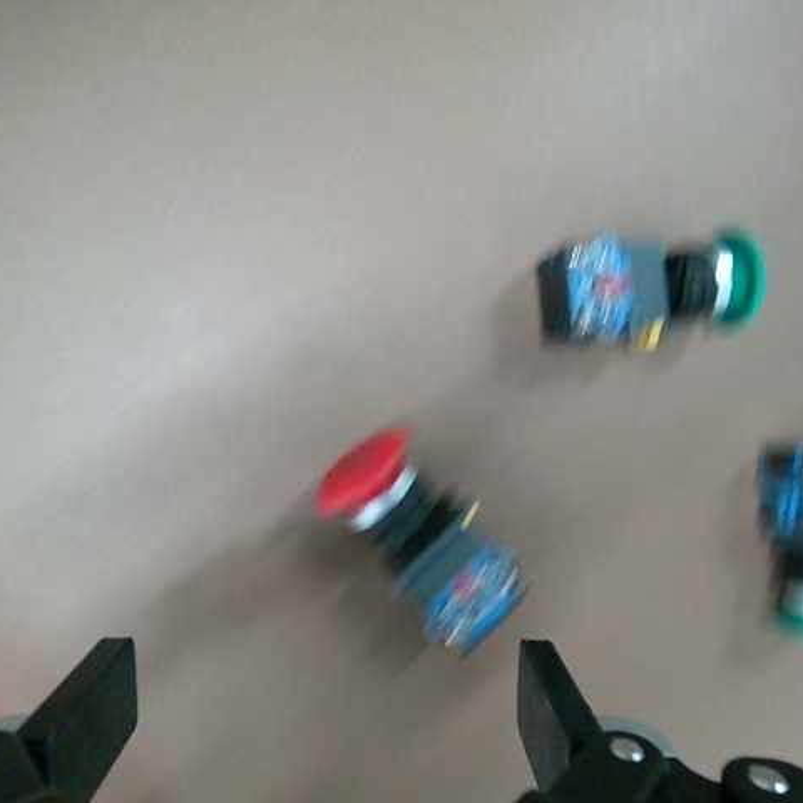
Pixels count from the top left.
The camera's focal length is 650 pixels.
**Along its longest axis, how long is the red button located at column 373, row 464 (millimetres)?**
42 mm.

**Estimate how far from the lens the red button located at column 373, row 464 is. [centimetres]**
23.3 cm.

